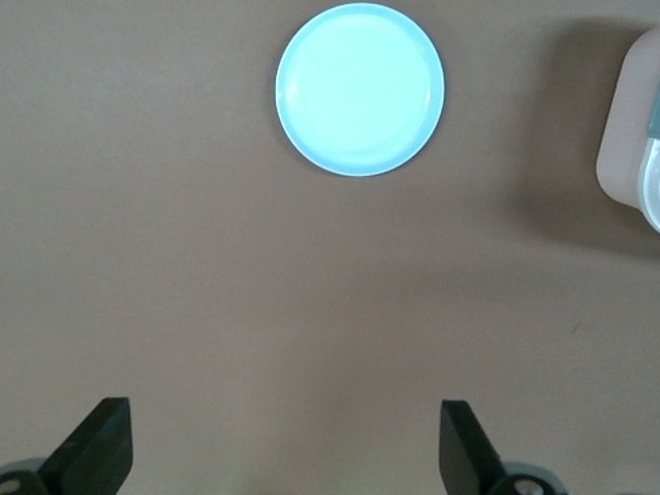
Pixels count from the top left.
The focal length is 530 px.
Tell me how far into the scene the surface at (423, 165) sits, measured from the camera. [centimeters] Roughly 61.1 centimeters from the viewpoint.
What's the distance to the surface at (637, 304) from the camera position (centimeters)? It's roughly 65.3 centimeters from the lens.
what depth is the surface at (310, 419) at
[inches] Estimated at 26.9 inches.
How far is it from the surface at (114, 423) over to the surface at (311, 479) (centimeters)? Straight line: 62.5 centimeters.
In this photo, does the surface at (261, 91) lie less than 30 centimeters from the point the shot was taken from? No
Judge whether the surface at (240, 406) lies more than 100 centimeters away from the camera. No
